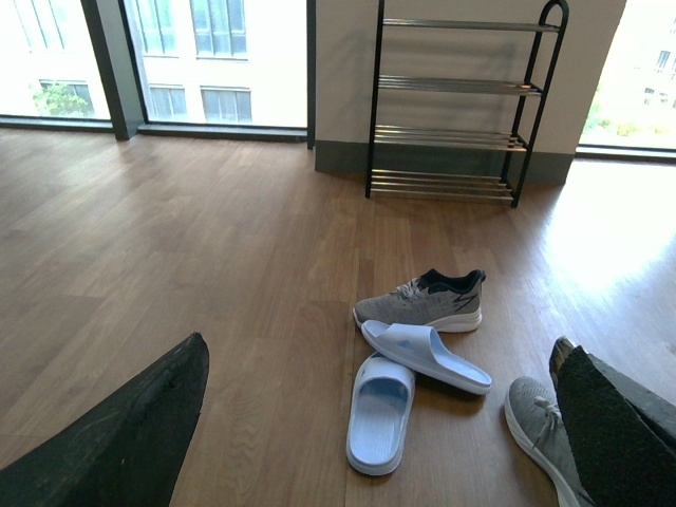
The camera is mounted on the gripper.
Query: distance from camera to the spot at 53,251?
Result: About 106.7 cm
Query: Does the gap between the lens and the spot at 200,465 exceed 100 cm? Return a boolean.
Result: False
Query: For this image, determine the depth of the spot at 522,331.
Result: About 84.4 cm
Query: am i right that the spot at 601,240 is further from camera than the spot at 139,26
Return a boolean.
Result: False
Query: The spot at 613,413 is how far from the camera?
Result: About 7.9 cm
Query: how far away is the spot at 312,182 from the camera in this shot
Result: About 150.6 cm
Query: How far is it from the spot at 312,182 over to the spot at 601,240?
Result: About 92.3 cm
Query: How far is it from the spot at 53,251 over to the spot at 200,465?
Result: About 77.8 cm
